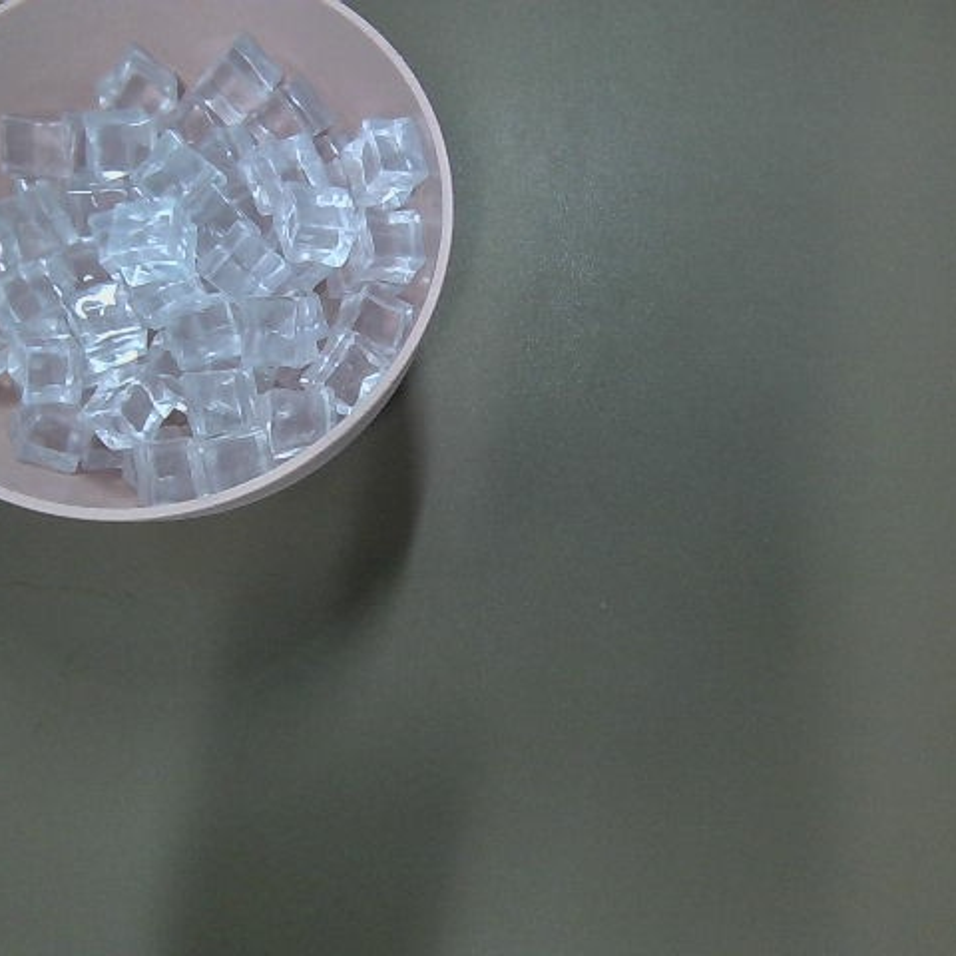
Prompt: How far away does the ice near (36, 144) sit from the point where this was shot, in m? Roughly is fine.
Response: 0.34

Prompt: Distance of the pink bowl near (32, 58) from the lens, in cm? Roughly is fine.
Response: 34

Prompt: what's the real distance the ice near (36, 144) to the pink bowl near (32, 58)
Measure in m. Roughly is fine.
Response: 0.03

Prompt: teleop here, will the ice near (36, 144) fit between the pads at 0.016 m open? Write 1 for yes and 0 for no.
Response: 0

